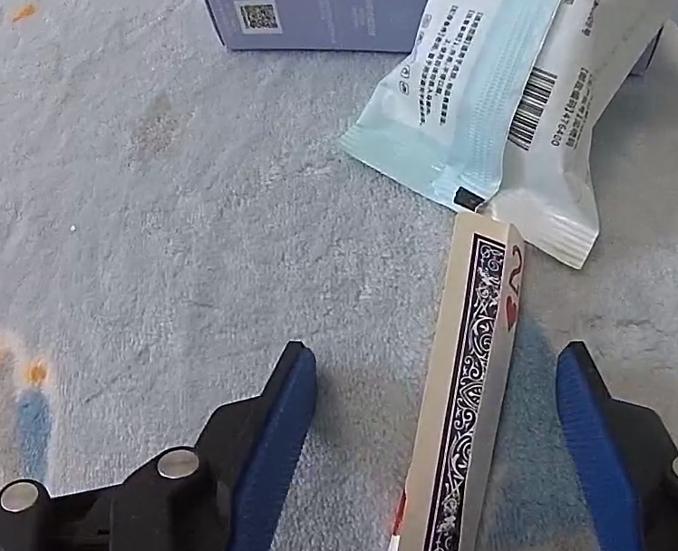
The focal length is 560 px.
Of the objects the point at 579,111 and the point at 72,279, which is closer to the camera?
the point at 579,111

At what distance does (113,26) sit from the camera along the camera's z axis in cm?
21.3

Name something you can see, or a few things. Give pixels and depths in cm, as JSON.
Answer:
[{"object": "pale blue fleece blanket", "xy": [115, 157], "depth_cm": 17.3}, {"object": "playing-card box", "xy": [469, 410], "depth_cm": 10.7}]

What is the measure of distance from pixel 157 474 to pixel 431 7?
13.0cm

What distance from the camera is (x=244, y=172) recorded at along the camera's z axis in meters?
0.161

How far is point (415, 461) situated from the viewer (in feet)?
0.338

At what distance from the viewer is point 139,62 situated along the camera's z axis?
19.6 centimetres

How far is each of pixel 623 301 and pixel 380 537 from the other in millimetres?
81

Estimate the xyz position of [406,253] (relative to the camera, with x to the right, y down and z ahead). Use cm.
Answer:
(1.7, -0.6, 14.1)

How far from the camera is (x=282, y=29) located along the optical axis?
0.582ft

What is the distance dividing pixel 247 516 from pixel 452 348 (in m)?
0.055

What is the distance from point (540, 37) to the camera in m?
0.116

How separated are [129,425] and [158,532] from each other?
66 mm

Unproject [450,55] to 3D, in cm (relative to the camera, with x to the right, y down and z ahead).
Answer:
(2.8, -5.6, 13.3)

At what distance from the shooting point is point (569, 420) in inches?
4.09

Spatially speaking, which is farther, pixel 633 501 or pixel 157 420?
pixel 157 420

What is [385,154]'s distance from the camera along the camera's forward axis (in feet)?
0.504

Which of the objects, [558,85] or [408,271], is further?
[408,271]
